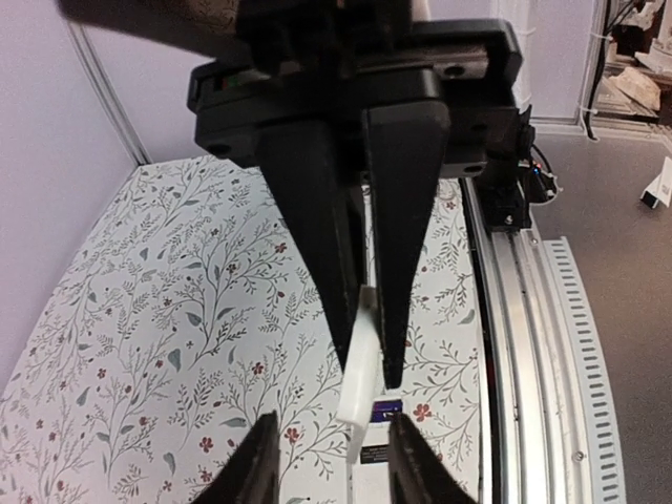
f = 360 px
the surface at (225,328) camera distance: 16.7 inches
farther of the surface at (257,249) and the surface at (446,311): the surface at (257,249)
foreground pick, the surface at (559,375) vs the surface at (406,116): the surface at (406,116)
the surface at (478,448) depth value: 11.1 inches
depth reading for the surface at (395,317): 3.8 inches
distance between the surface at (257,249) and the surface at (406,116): 17.5 inches
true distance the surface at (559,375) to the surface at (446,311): 5.8 inches
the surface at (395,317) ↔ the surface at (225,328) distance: 14.6 inches
